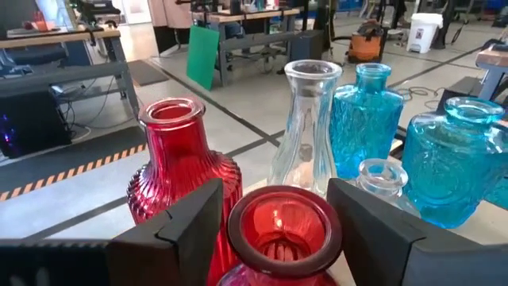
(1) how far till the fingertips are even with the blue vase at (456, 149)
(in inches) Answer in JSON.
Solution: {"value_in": 2.6}
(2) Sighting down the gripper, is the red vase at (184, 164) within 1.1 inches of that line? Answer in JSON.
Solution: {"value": false}
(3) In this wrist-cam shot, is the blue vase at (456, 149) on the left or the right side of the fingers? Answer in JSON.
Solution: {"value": "right"}
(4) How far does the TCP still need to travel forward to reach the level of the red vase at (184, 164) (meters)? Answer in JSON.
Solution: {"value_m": 0.011}
